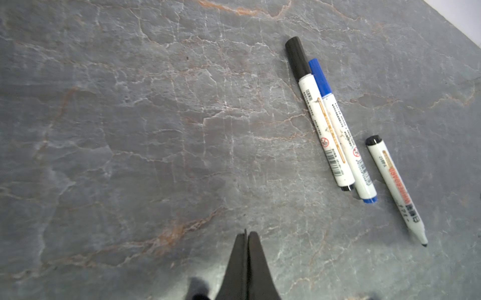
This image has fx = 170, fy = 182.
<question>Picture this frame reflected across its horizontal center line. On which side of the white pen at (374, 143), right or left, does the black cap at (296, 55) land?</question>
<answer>left</answer>
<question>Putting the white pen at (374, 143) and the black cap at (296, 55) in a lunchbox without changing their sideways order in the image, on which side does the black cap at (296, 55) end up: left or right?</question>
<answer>left</answer>
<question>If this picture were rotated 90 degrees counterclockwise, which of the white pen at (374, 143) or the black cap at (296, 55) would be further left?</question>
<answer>the black cap</answer>
